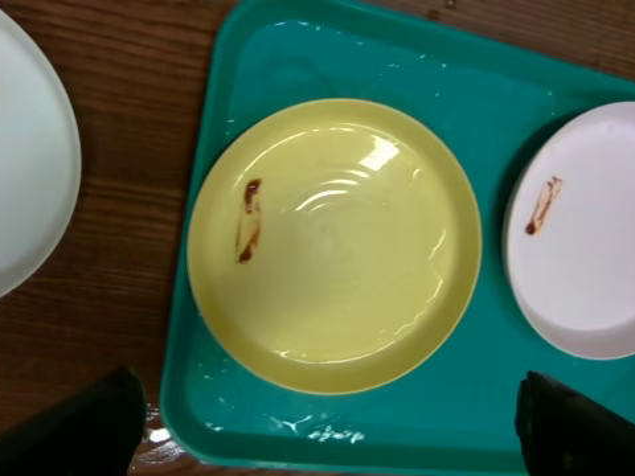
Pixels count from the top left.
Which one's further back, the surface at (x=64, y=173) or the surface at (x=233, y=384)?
the surface at (x=233, y=384)
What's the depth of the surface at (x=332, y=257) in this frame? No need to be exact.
289mm
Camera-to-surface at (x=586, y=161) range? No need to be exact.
310mm
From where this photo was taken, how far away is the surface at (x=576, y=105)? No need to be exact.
307mm
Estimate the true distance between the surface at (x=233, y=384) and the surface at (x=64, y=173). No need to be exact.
167mm
